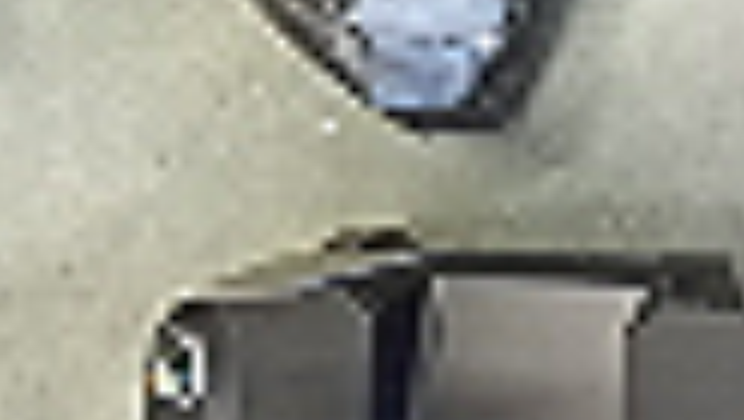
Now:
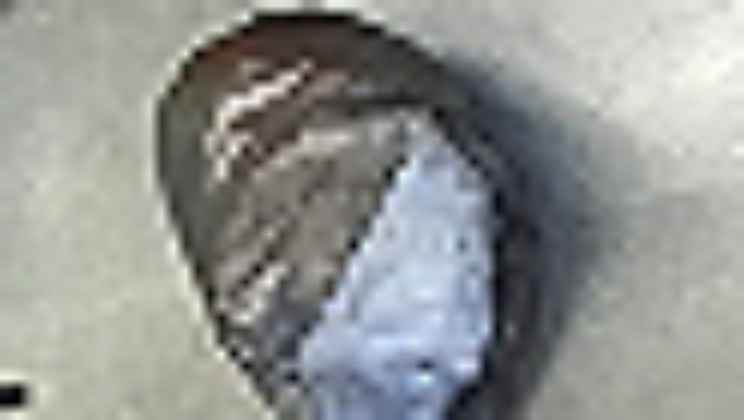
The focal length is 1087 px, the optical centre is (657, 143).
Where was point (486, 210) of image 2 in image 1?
out of view
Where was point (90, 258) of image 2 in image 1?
[96, 44]
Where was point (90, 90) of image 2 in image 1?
out of view
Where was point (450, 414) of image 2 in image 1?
[475, 89]
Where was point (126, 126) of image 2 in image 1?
out of view
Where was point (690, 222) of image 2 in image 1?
out of view
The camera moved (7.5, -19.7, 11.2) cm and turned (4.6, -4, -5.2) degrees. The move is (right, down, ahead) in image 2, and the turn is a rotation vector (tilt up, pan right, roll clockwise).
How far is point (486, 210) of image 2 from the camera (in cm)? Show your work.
In image 1: out of view, so can't triangulate
Depth: about 77.7 cm
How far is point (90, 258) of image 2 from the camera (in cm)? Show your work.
In image 1: (96, 44)
Lens distortion: small
Corrected for the turn = (96, 44) rotated by (-4.6, 4, 5.2) degrees = (199, 88)
Shift in y = 88 - 258 = -170 px
Pixels from centre = 88 - 143 = -55 px
Depth = (focal length * move down - pixels from centre * move ahead) / shift = (1087 * (-19.7) - (-55) * 11.2) / (-170) = (-21413.9 - (-616)) / (-170) = -20797.9 / (-170) = 122.3 cm
